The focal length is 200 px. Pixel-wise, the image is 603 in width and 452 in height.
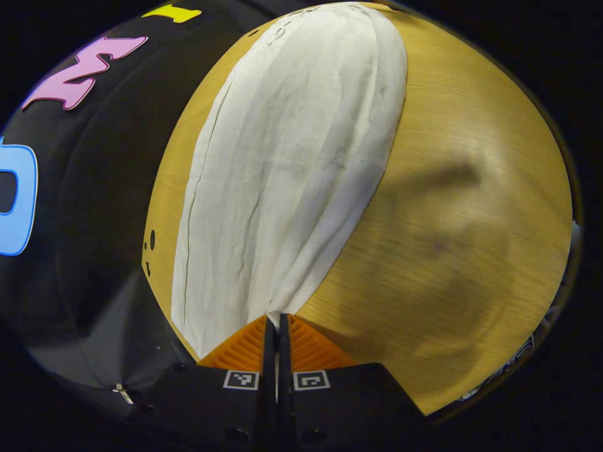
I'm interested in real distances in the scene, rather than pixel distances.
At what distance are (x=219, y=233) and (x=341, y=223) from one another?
13.4cm

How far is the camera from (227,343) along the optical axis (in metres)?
0.089

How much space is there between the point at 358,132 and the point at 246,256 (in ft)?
0.467

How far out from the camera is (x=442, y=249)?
3.29 inches

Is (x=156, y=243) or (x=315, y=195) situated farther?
(x=156, y=243)

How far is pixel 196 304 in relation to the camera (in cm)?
22.5

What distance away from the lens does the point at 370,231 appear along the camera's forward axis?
0.358 ft

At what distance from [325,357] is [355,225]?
0.084 meters

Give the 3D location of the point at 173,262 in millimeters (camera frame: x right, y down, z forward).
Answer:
(-221, 72, 294)

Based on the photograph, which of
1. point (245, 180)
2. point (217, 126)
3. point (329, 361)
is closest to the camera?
point (329, 361)

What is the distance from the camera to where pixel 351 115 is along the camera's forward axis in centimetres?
11.4

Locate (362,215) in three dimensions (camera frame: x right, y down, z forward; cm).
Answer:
(3.5, -0.7, 11.3)

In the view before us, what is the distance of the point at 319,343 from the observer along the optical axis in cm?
9.5

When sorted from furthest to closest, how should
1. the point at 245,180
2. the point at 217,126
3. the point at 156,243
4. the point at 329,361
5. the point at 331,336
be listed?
the point at 156,243 → the point at 217,126 → the point at 245,180 → the point at 331,336 → the point at 329,361

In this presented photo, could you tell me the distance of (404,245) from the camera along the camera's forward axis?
3.80 inches

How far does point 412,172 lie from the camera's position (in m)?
0.095

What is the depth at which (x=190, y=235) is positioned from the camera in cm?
25.0

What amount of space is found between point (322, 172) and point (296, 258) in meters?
0.067

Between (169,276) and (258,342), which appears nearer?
(258,342)

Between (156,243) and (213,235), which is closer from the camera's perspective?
(213,235)

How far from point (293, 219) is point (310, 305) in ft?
0.225

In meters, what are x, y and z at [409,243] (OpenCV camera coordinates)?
(0.057, 0.010, 0.095)

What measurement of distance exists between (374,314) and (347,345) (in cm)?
3.2
